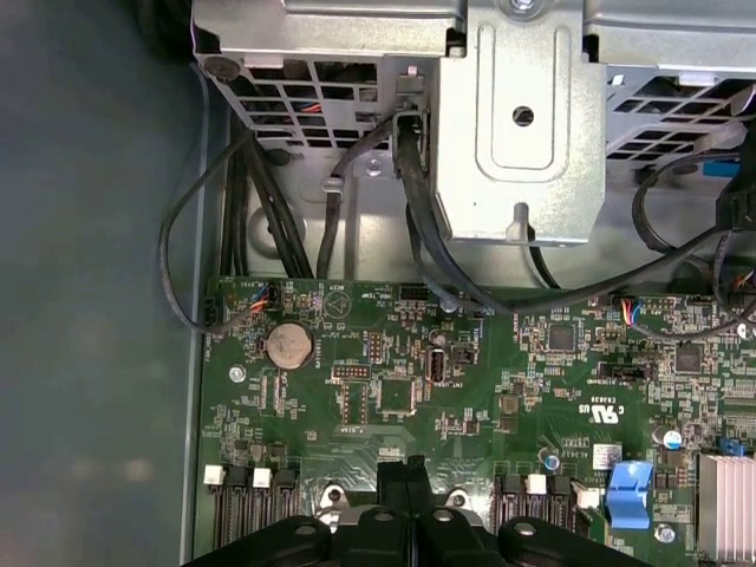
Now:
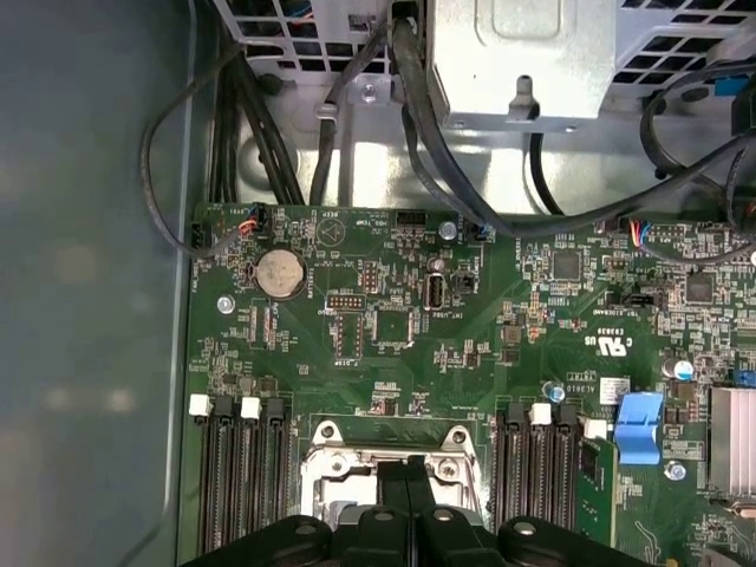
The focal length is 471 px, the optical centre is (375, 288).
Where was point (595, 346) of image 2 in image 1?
[589, 414]
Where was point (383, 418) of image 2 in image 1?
hidden
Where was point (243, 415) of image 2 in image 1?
[255, 484]
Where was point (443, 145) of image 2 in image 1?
[444, 250]
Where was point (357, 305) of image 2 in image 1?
[362, 375]
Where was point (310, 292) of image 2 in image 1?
[317, 362]
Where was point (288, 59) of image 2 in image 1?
[297, 139]
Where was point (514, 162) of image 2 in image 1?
hidden
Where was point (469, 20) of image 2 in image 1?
[470, 151]
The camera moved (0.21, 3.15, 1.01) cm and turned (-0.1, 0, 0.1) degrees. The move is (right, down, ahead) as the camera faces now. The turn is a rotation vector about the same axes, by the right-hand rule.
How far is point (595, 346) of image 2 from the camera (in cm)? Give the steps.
In image 1: (589, 414)
Lens distortion: small
Corrected for the turn = (589, 414) rotated by (0.1, 0, -0.1) degrees = (589, 413)
Parallax in y = 413 - 346 = 67 px
Pixels from centre = 413 - 288 = 125 px
Depth = (focal length * move down - pixels from centre * move ahead) / parallax = (471 * 3.15 - 125 * 1.01) / 67 = (1483.65 - 126.25) / 67 = 1357.4 / 67 = 20.3 cm
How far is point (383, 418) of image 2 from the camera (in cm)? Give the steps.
In image 1: hidden, so can't triangulate
Estimated depth: about 20.0 cm
